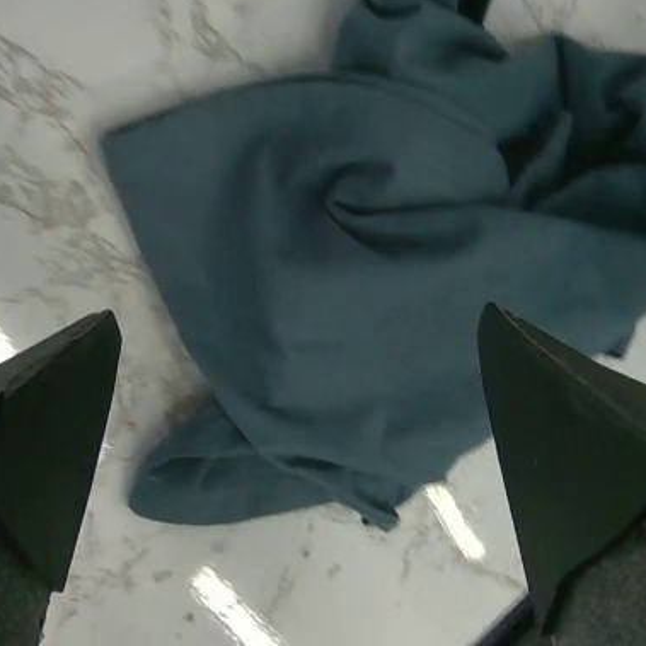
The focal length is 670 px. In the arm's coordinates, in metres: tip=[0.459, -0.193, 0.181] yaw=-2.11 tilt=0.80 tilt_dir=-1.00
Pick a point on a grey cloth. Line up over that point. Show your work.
Grey cloth: at (331, 220)
Going straight down, the gripper lands at: (145, 221)
Gap right in the picture ≈ 0.079 m
Gap up in the picture ≈ -0.002 m
Picture right, in the arm's axes = (cos(yaw), sin(yaw)) = (cos(-2.11), sin(-2.11)) = (-0.513, -0.858)
Picture up, in the arm's axes = (-sin(yaw), cos(yaw)) = (0.858, -0.513)
Move = gap right × picture right + gap up × picture up = 0.079 × (-0.513, -0.858) + (-0.002) × (0.858, -0.513) = (-0.042, -0.067) m
Goal = tip + move = (0.459, -0.193) + (-0.042, -0.067) = (0.417, -0.260) m
Length of the move = √((-0.042)² + (-0.067)²) = 0.079 m
Already lined up (within 0.02 m)? 0.079 ≥ 0.02, so no
